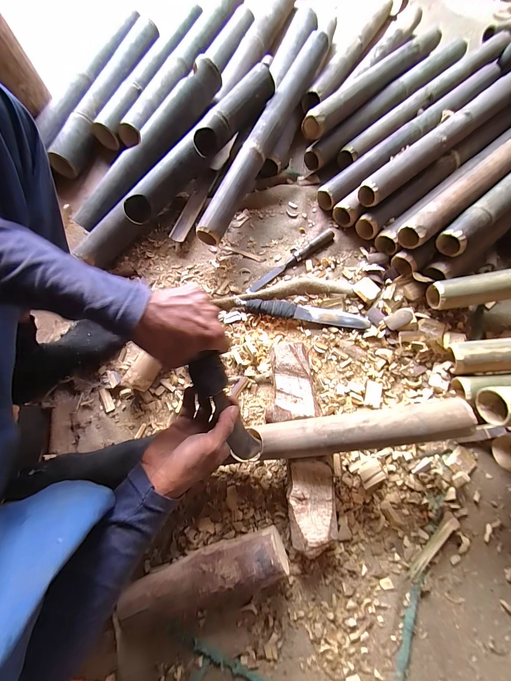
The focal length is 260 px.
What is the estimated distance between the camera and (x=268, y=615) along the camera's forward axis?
0.412 meters

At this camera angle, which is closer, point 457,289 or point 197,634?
point 197,634

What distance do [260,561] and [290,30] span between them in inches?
53.30

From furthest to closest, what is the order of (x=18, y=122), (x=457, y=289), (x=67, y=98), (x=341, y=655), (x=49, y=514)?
(x=67, y=98) > (x=457, y=289) > (x=341, y=655) > (x=18, y=122) > (x=49, y=514)

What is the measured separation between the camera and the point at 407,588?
41.0 cm

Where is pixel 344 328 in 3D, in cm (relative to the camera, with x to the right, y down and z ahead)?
(18.5, -2.5, 54.3)

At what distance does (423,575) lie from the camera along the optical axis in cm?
41.3

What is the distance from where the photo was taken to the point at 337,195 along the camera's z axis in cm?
60.3

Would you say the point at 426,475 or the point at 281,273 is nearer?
the point at 426,475

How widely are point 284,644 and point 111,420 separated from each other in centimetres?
46.0

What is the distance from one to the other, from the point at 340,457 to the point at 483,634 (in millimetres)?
312

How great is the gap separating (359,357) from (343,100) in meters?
0.604

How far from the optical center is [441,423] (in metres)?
0.370

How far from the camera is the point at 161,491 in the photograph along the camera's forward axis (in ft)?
0.916

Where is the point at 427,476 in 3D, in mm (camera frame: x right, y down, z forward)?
(300, 237, 456)

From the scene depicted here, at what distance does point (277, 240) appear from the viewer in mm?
627

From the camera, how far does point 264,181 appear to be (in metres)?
0.667

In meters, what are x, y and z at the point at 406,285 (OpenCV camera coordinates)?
(0.317, -0.116, 0.552)

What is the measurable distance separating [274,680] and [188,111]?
107.3cm

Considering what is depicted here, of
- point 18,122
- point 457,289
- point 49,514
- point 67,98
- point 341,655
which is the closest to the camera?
point 49,514

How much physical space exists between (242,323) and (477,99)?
74.2cm

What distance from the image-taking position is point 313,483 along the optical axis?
42.7 centimetres

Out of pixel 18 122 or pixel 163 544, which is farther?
pixel 163 544
